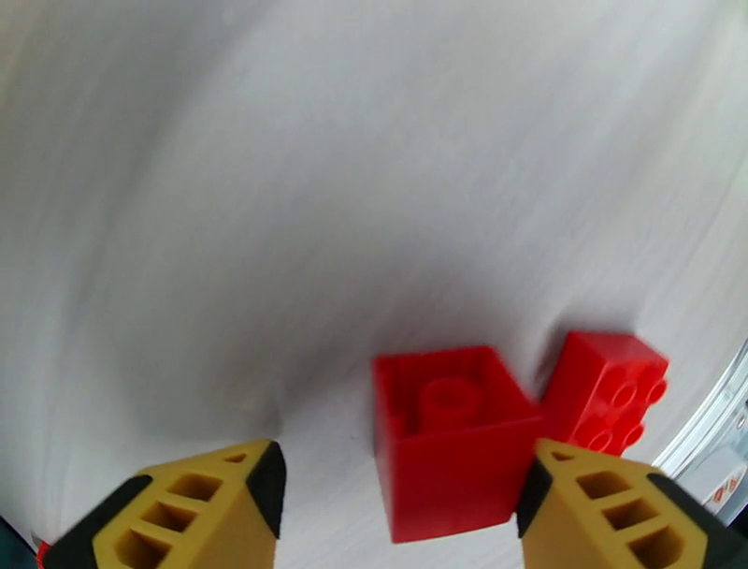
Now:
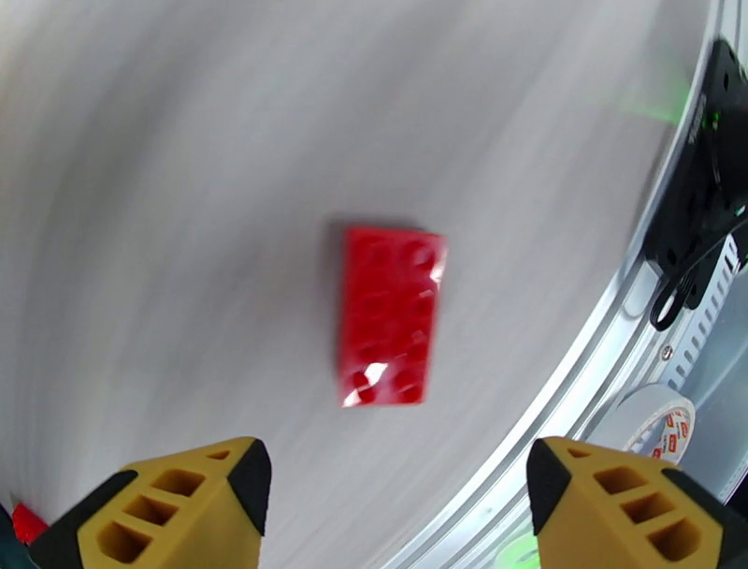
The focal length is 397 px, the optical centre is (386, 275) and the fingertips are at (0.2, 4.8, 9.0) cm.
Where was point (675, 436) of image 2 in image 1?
[722, 489]
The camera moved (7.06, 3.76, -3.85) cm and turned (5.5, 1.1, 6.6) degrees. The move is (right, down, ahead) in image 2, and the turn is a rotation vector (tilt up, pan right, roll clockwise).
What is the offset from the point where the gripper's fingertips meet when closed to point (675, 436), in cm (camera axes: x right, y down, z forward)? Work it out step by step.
Same point in image 1: (722, 489)
Lens distortion: too large to triangulate
Depth by eye ≈ 18.9 cm
Right of the camera ≈ 19.4 cm
Down from the camera ≈ 10.8 cm
From the fingertips = (right, down, depth) - fingertips = (19.4, 10.8, 18.9) - (0.2, 4.8, 9.0) = (19.2, 6.0, 9.9) cm
If I closed now, would that point be between the fingertips? no
